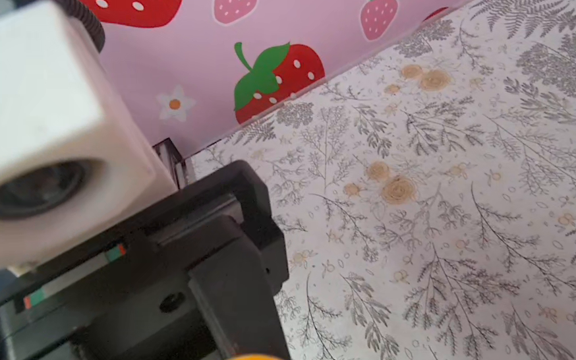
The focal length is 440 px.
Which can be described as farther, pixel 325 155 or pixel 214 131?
pixel 214 131

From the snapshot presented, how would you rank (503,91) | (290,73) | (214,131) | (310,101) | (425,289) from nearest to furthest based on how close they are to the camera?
(425,289) → (503,91) → (310,101) → (214,131) → (290,73)

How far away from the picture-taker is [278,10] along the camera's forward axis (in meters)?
0.691

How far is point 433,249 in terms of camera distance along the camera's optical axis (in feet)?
1.416

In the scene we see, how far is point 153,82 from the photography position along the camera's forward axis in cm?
69.2

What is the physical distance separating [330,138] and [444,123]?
0.423ft

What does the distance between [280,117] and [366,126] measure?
0.125 metres

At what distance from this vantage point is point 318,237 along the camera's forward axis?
1.572 feet

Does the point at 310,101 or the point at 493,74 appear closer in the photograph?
the point at 493,74

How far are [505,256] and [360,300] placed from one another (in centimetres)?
13.3

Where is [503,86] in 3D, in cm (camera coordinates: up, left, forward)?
(9.4, -23.2, 51.3)

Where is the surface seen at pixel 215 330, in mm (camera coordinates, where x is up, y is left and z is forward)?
(-40, 21, 122)

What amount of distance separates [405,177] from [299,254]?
0.137 metres

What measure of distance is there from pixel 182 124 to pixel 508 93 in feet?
1.499

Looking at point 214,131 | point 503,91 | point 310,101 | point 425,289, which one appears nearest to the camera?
point 425,289

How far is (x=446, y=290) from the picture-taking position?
1.334ft

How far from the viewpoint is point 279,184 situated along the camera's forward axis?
1.771ft

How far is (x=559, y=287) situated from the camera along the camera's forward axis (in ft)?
1.247

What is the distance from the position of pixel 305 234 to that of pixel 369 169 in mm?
100

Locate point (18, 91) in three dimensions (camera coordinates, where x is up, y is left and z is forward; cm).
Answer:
(1.2, 3.9, 6.1)

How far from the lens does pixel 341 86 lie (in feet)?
1.976

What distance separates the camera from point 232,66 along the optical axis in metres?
0.720

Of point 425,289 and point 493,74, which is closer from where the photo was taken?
point 425,289
